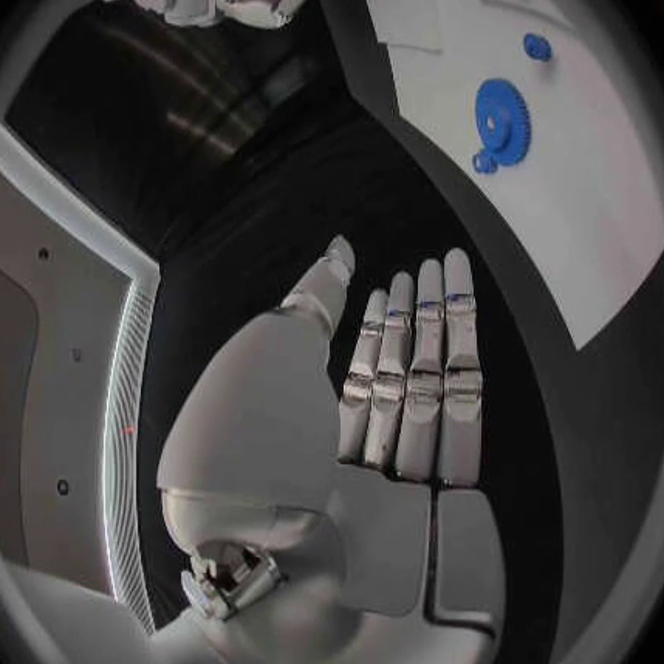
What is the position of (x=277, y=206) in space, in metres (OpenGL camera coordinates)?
(-0.290, 0.553, -1.045)

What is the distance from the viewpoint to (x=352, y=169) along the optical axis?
36.97 inches

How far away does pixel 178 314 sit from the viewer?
111.4 cm

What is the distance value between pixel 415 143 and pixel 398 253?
442mm

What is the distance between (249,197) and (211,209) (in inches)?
15.68

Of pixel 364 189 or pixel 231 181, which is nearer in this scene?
pixel 364 189

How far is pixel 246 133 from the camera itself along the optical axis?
1028 mm

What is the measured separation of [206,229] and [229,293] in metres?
0.670

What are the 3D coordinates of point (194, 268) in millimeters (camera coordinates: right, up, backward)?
(-922, 352, -1197)

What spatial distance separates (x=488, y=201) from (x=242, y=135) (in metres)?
1.413

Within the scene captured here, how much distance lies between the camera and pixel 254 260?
983 millimetres

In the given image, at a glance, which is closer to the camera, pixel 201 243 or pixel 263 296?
pixel 263 296

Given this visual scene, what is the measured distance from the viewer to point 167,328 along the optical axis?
1.123 meters

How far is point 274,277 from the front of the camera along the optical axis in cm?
89.9

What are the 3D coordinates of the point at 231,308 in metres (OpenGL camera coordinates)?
(-0.490, 0.094, -0.944)

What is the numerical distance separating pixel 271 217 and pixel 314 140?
56.0cm

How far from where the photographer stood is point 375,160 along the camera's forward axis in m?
0.908

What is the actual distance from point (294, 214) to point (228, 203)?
68.1 centimetres

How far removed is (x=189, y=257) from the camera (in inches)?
50.09

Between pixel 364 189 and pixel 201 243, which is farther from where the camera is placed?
pixel 201 243

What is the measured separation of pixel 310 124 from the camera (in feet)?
3.705
